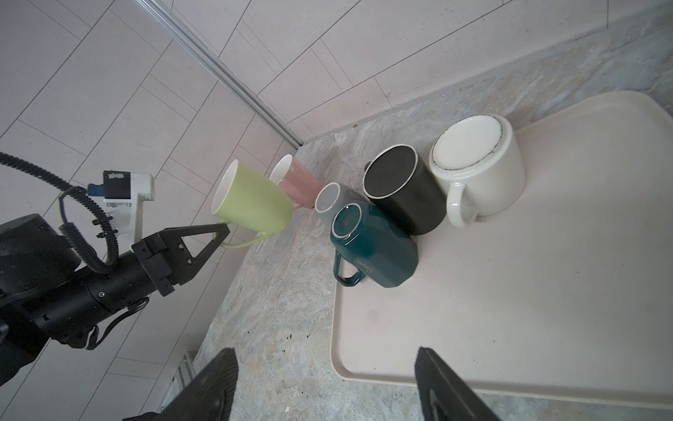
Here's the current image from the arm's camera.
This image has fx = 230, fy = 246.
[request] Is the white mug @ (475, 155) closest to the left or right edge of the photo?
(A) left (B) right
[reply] (B)
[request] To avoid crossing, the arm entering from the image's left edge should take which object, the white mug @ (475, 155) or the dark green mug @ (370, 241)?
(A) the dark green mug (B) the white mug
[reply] (A)
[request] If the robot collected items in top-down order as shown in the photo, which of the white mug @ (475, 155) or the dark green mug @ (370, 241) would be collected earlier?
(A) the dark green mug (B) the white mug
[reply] (B)
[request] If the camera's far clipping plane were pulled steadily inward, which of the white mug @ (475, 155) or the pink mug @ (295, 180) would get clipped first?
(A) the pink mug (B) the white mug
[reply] (A)
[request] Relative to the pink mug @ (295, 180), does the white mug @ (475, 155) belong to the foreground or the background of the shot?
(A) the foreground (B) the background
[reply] (A)
